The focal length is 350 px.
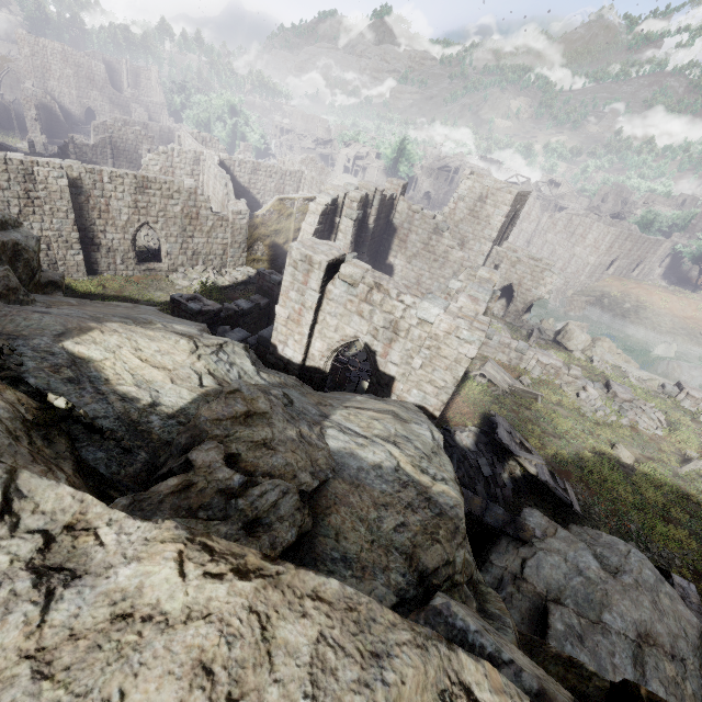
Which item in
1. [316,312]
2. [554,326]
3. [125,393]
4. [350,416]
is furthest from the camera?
[554,326]

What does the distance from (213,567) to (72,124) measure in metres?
81.2

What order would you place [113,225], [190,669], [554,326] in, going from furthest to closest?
[554,326] → [113,225] → [190,669]

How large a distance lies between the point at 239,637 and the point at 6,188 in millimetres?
26069

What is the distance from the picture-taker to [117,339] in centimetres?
579

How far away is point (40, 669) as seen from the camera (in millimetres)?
1306

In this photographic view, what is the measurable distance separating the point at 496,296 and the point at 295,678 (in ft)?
46.1

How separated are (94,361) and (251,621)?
518 cm

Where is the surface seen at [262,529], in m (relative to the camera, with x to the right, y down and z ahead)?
(-0.87, 1.76, 3.46)

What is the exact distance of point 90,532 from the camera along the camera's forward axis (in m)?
1.76

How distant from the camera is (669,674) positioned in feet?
28.3

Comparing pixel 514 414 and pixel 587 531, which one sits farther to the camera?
pixel 514 414

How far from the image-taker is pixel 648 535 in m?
13.8

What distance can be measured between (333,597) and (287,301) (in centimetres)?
975

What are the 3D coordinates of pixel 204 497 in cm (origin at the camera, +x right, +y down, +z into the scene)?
(-141, 141, 337)

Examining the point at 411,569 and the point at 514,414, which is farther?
the point at 514,414

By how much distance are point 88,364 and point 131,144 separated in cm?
5031

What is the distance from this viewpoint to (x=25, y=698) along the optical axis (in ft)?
4.04

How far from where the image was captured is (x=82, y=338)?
5.59 m

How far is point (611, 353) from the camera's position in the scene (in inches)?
1147

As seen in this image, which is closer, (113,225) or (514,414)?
(514,414)

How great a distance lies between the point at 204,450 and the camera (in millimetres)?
3574

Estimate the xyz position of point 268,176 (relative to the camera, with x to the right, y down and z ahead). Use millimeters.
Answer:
(-7933, -16760, 33625)
